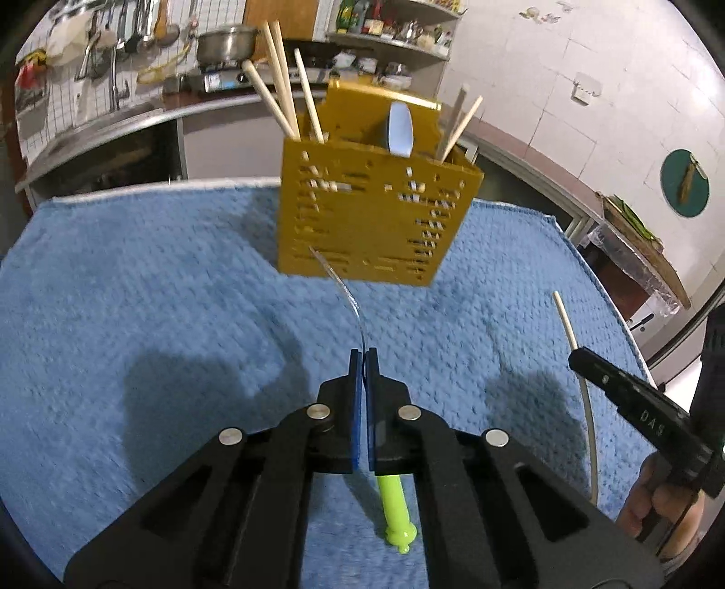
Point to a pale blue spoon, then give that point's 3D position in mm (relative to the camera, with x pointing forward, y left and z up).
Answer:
(399, 129), at (213, -33, 137)

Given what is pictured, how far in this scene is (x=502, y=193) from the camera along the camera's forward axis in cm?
96.6

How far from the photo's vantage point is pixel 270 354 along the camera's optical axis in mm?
198

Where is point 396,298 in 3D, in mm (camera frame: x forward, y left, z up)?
(263, -32, -9)

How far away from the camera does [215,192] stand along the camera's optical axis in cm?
31.6

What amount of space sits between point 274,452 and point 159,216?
0.330 metres

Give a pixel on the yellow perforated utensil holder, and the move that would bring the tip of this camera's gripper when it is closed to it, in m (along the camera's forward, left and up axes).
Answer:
(372, 217), offset (0.085, -0.008, 0.091)

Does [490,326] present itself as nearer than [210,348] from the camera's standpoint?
No

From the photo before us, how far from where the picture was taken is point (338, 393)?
0.093m

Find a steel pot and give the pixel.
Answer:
(226,43)

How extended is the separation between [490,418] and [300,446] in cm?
19.2

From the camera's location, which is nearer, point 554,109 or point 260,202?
point 260,202

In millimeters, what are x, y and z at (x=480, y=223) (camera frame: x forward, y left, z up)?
(403, -184, 103)

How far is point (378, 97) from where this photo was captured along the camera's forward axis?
203mm

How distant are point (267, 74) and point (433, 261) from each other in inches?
39.49

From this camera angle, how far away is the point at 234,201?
308 mm

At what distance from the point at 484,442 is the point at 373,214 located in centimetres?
18.2

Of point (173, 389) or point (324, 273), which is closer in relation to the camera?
point (173, 389)

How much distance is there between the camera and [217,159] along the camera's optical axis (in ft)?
2.854

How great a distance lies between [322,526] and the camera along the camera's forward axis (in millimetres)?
125
